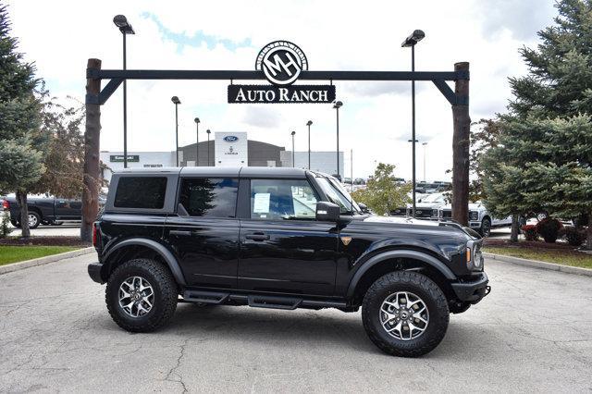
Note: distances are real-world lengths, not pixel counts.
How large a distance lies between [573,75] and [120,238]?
41.9 feet

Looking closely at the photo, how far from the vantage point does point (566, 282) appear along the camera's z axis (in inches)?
365

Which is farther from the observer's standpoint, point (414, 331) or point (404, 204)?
point (404, 204)

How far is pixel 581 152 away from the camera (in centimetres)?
1248

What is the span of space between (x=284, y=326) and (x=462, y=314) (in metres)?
2.50

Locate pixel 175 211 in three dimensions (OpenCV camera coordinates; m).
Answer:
(-1.42, 0.17, 5.85)

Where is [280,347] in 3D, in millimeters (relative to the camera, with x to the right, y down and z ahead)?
(-162, 1596, 5266)

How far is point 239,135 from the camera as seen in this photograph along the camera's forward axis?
6988 cm

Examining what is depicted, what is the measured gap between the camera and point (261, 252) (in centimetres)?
544

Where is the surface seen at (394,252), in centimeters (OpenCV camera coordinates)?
(102, 57, 511)

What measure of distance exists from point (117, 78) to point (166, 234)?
10.4 meters

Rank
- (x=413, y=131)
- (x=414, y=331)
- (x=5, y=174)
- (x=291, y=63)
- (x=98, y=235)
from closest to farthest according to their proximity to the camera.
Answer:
(x=414, y=331) < (x=98, y=235) < (x=5, y=174) < (x=291, y=63) < (x=413, y=131)

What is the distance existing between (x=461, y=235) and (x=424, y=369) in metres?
1.40

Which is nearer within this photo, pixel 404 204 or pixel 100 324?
pixel 100 324

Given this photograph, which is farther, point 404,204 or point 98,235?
point 404,204

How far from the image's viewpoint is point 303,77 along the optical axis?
1420cm

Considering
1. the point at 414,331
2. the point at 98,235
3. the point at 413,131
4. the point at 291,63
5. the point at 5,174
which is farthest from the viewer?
the point at 413,131

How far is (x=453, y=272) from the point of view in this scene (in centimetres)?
505

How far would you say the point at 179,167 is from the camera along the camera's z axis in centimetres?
610

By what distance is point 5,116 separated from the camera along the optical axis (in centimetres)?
1205

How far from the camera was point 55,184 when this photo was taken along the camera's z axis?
15734 millimetres

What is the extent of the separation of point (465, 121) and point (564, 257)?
15.3 ft

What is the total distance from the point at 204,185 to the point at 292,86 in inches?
355
